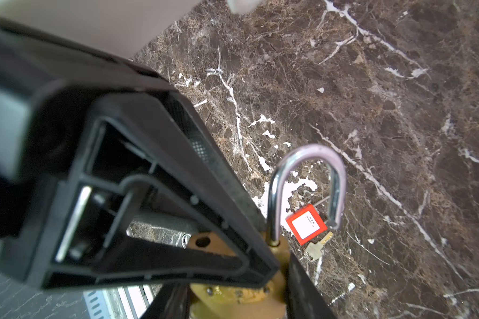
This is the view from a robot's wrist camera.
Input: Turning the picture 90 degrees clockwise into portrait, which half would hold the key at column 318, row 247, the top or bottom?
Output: bottom
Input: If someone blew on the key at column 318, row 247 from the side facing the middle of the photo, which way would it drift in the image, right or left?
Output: right
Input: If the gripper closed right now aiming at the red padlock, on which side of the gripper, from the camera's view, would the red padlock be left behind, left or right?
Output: right
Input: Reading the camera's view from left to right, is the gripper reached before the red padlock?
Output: yes
